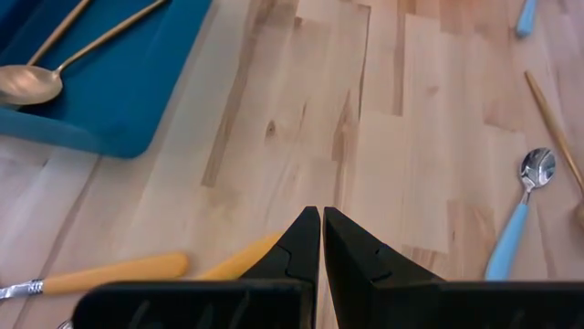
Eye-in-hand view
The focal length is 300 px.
Prompt: Placing cropped thumbnails of the blue-handled spoon @ (538,164) and the thin handle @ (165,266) side by side in their original left-to-right order, which would be at the right end, the thin handle or the blue-handled spoon @ (538,164)?
Response: the blue-handled spoon

Prompt: An arrow drawn on the photo from the blue-handled spoon @ (538,164) to the gold spoon @ (31,85) points which way horizontally, right or left?
Response: left

Prompt: Swiping the thin handle toward the gripper: left or right, from the camera's view?
Response: right

Prompt: If horizontal pixel positions are counted from the image's right edge, is the gold spoon @ (31,85)'s value larger or smaller than the gripper's?
Response: larger

